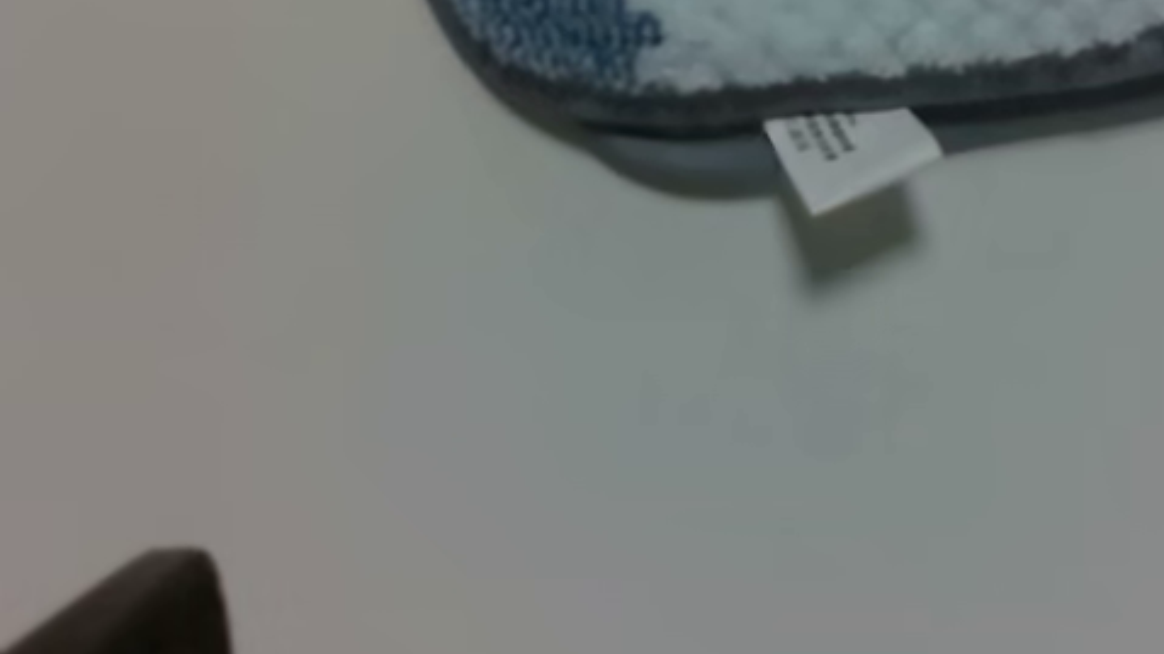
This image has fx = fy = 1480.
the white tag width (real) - 2.0 cm
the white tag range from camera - 20.5 cm
